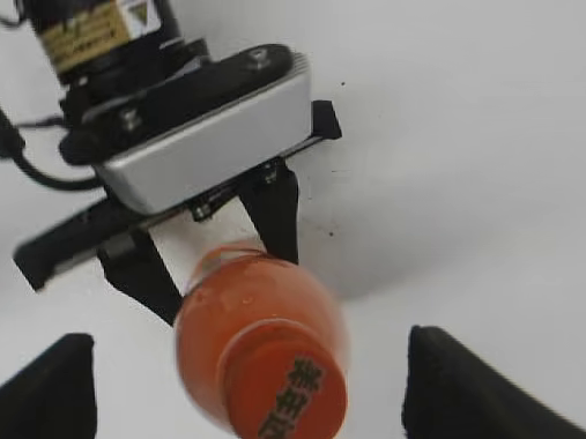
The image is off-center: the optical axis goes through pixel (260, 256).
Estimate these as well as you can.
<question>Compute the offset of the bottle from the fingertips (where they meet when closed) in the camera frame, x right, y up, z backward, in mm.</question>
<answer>(2, 5, -19)</answer>
